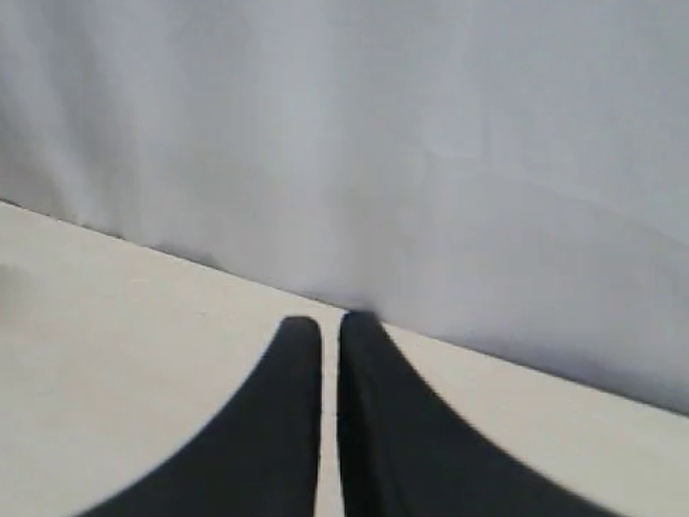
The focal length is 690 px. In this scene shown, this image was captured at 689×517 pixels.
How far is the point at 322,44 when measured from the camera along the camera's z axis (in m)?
0.51

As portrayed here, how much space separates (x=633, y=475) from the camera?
21.42 inches

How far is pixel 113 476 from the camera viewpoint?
0.50 meters

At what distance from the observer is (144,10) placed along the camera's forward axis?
21.21 inches

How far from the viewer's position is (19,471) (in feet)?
1.63

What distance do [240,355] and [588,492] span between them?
28.4 centimetres

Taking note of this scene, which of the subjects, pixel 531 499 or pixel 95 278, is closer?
pixel 531 499

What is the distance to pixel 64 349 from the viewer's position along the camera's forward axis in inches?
23.01

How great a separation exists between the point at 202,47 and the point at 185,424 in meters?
0.30

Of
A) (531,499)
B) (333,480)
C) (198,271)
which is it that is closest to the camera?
(531,499)

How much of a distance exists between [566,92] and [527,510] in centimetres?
45.0

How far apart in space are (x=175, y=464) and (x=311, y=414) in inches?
0.75

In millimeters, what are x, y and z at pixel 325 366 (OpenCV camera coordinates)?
(-16, 91, 599)

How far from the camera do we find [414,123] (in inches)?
20.54

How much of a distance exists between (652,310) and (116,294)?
45.5 centimetres

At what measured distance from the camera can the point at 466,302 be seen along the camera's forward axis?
61.1cm

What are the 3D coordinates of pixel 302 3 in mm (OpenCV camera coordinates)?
(-30, -185, 492)

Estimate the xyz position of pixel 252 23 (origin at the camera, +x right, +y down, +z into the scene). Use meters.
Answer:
(-0.070, -0.179, 0.516)

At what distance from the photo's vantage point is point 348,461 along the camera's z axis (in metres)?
0.11

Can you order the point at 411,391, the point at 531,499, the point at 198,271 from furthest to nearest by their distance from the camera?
1. the point at 198,271
2. the point at 411,391
3. the point at 531,499

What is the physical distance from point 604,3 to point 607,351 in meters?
0.29

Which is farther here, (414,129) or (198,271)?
(198,271)

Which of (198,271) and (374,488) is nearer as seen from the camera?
(374,488)
